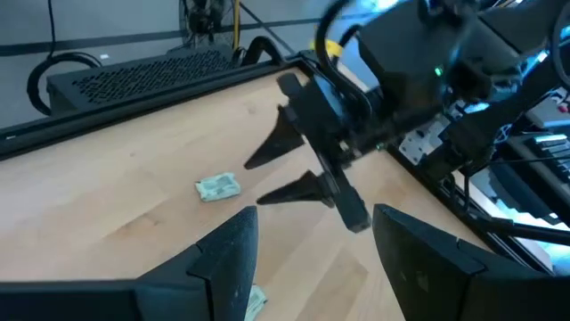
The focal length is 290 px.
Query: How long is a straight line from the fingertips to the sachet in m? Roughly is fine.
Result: My estimate: 0.27 m.
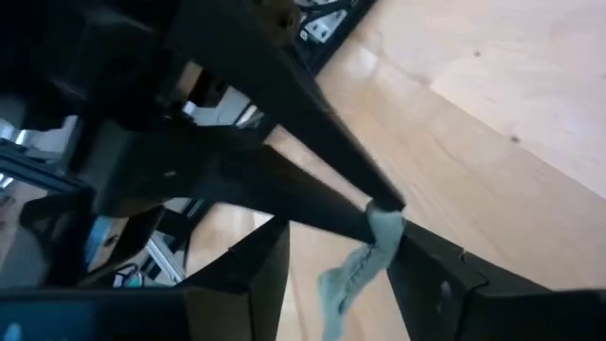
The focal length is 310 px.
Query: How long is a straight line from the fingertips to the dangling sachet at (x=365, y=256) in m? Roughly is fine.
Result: My estimate: 0.02 m.
